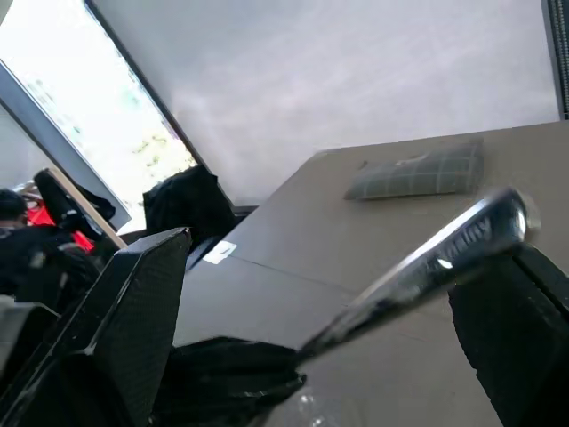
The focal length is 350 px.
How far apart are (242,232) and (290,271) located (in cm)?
26.6

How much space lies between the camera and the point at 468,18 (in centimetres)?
66.9

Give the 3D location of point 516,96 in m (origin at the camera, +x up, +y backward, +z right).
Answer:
(0.230, -0.693, 0.470)

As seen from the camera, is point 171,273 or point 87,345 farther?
point 171,273

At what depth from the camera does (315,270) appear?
540mm

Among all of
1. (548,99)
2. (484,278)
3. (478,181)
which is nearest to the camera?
(484,278)

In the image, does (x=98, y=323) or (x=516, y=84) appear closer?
(x=98, y=323)

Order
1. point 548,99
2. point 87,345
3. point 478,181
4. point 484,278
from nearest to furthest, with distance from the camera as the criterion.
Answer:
point 87,345
point 484,278
point 478,181
point 548,99

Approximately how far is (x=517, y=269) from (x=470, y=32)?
2.567 ft

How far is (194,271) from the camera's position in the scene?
0.782 m

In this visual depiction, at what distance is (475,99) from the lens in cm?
74.6

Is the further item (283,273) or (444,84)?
(444,84)

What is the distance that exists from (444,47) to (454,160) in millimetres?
356

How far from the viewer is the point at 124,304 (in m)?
0.064

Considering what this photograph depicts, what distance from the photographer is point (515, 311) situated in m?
0.068

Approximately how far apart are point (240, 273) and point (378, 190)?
0.294 metres

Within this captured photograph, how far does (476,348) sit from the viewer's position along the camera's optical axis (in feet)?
0.267

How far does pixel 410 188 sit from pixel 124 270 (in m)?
0.522

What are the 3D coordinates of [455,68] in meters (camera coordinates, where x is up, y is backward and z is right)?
(0.304, -0.739, 0.371)

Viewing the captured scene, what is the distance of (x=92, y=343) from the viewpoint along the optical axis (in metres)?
0.057

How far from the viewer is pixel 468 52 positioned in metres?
0.705

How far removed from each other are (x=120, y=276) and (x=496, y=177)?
1.764ft

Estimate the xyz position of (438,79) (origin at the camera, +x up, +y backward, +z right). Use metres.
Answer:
(0.294, -0.774, 0.350)
